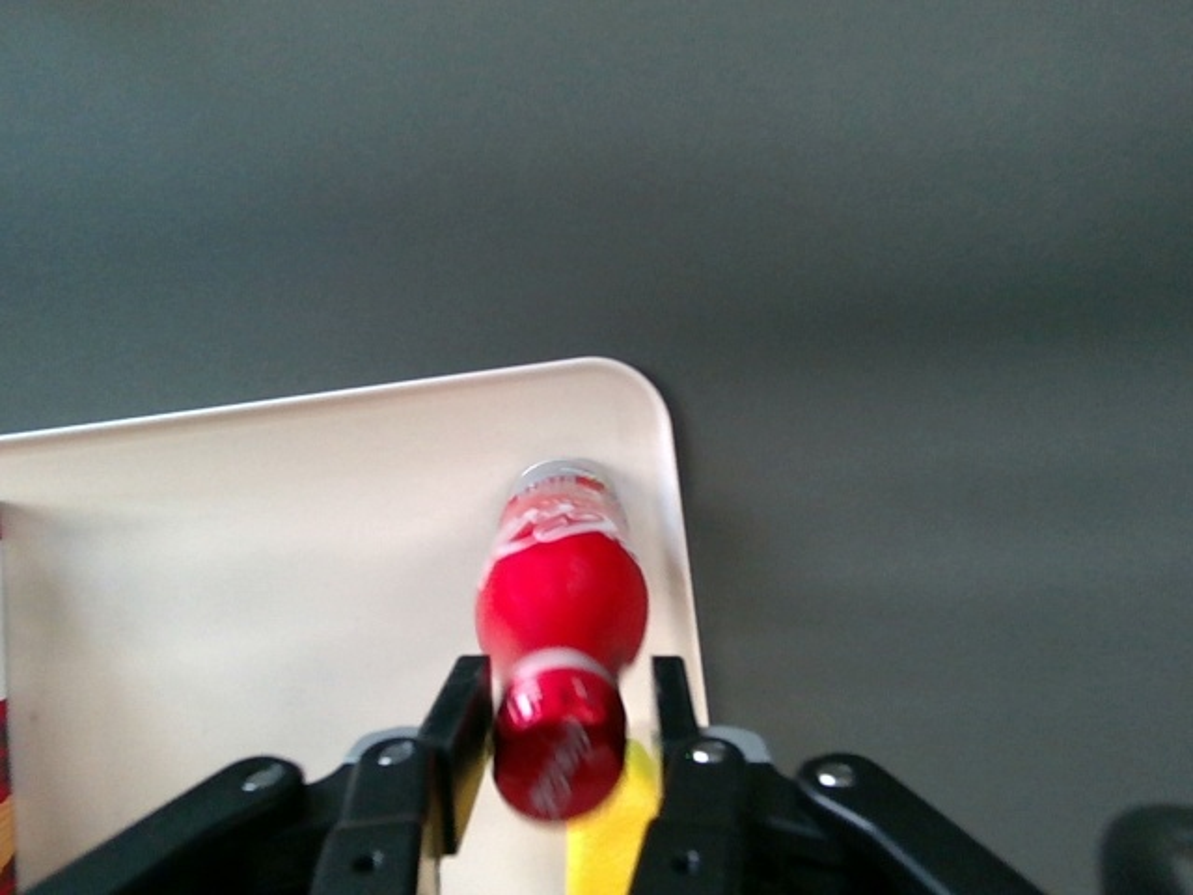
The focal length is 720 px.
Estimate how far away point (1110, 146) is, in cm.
31.6
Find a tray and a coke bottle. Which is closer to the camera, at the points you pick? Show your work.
Tray: pixel (237, 582), depth ≈ 32.0 cm
Coke bottle: pixel (562, 601), depth ≈ 15.9 cm
Compare the depths: 15.9 < 32.0
Answer: coke bottle
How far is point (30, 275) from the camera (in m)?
0.318
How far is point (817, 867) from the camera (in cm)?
9.3
